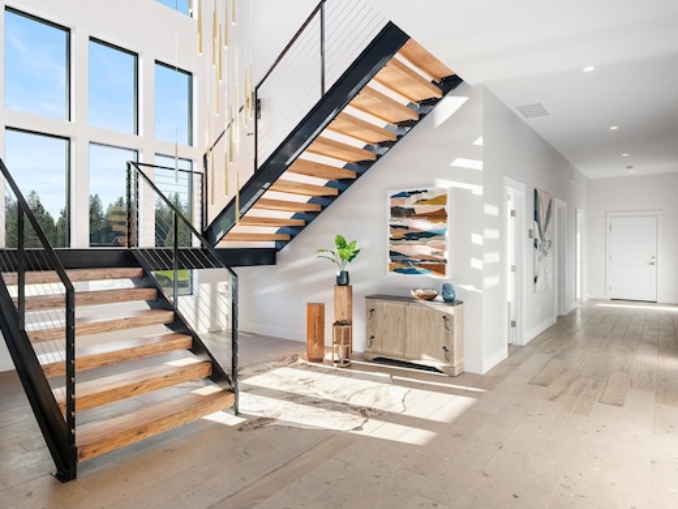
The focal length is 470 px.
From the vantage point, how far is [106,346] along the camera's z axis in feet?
12.1

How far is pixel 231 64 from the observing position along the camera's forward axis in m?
7.81

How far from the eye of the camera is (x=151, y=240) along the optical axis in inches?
258

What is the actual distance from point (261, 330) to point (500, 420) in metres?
4.10

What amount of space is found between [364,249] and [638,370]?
3.26 metres

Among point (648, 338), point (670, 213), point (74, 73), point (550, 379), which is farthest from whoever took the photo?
point (670, 213)

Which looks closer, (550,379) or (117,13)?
(550,379)

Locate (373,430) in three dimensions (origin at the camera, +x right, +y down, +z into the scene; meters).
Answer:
(0.25, 1.30, 3.51)

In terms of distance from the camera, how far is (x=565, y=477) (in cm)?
286

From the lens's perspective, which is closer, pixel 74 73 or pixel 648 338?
pixel 74 73

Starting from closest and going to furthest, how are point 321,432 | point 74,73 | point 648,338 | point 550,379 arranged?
point 321,432 → point 550,379 → point 74,73 → point 648,338

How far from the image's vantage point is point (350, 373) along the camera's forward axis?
5.01 meters

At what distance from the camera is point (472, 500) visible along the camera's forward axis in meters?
2.58

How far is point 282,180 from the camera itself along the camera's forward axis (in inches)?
207

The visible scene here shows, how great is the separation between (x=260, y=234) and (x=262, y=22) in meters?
3.82

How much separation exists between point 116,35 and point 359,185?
12.2 ft

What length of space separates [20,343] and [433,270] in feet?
12.8

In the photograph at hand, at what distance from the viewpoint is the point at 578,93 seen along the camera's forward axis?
526cm

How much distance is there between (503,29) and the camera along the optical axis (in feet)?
12.3

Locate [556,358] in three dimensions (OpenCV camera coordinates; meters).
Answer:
(2.57, 1.23, 5.69)

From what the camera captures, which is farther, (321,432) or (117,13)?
(117,13)

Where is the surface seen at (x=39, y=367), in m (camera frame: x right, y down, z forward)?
(-1.99, 0.75, 3.08)

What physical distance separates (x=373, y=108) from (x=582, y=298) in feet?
27.1
